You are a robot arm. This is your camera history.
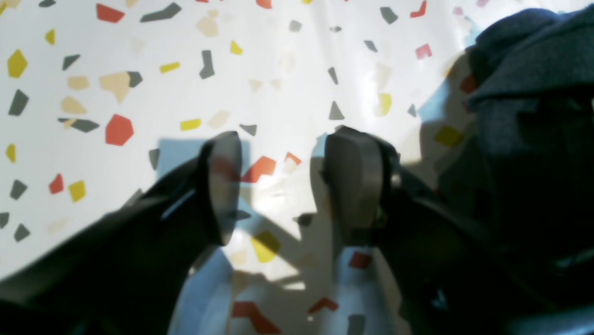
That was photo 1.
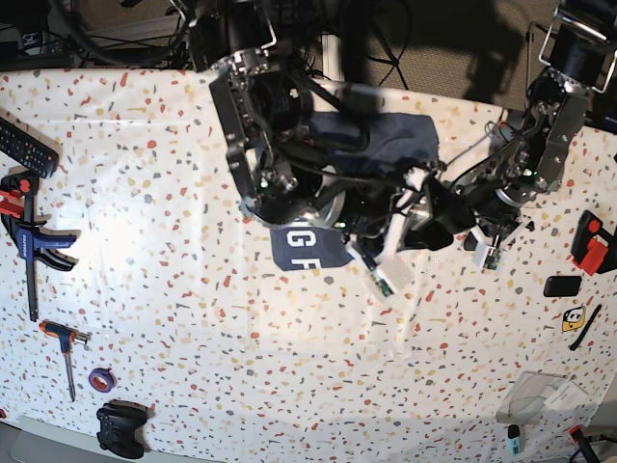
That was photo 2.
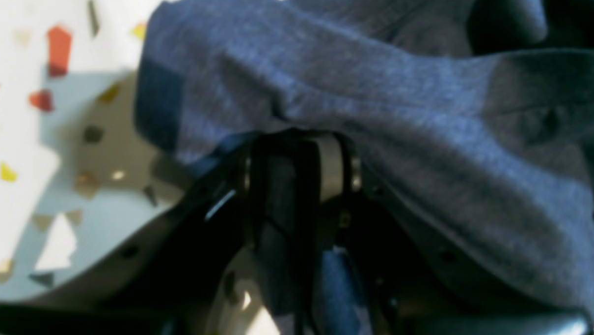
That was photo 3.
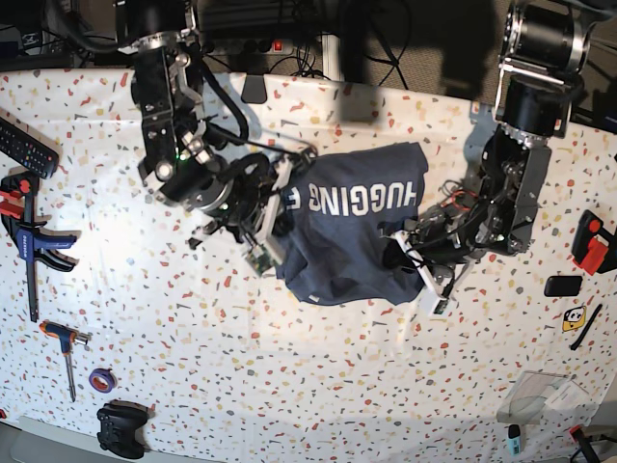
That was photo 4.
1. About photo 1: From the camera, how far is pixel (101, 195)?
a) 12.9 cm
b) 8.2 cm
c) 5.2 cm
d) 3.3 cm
a) 12.9 cm
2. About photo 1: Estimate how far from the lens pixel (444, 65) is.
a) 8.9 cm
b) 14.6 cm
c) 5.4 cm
b) 14.6 cm
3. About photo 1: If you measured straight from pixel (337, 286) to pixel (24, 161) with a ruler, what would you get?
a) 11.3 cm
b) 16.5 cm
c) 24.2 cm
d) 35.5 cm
b) 16.5 cm
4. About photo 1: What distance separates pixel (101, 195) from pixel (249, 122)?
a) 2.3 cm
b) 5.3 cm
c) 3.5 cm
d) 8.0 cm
d) 8.0 cm
